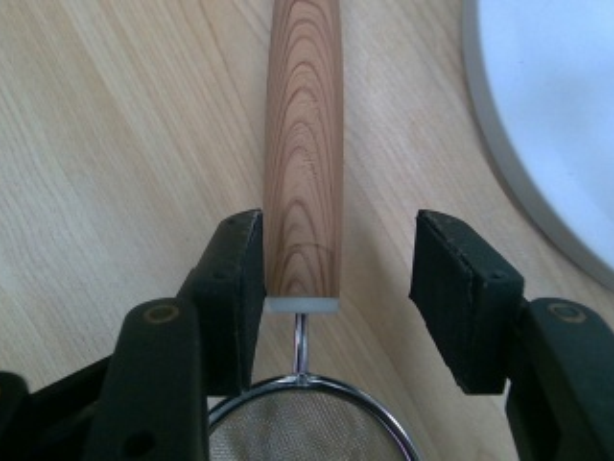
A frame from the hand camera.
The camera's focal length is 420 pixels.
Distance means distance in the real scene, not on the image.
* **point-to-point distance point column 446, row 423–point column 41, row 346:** 0.13 m
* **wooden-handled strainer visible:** Yes
